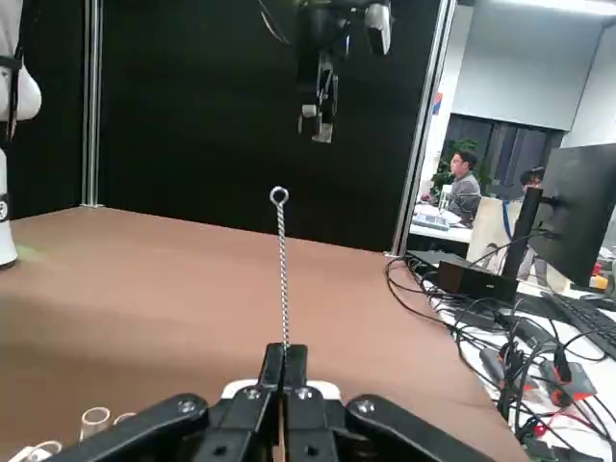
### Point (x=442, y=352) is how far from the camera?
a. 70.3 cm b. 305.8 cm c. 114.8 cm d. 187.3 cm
a

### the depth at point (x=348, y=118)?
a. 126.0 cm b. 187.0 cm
a

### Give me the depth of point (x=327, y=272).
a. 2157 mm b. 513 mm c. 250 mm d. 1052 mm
d

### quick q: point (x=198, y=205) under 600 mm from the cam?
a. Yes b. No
b

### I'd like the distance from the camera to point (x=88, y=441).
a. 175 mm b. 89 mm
b

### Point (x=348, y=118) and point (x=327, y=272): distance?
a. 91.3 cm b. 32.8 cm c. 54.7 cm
c

